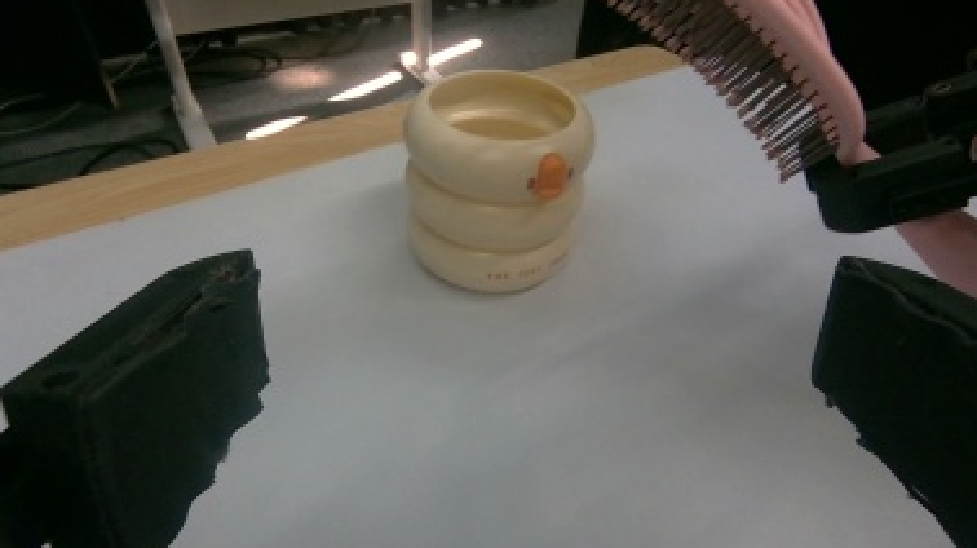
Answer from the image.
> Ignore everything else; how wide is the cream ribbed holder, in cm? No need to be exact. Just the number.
9
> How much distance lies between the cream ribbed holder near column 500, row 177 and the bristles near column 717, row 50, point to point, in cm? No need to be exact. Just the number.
13
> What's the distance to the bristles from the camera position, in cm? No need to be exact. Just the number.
16
